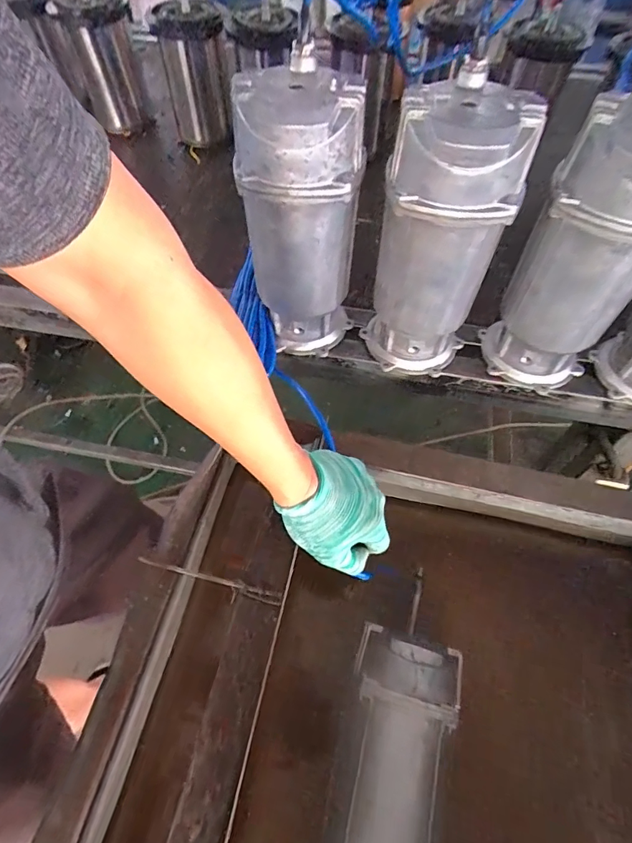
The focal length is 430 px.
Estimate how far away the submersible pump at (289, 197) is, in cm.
50.3
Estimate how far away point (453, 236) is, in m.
0.438
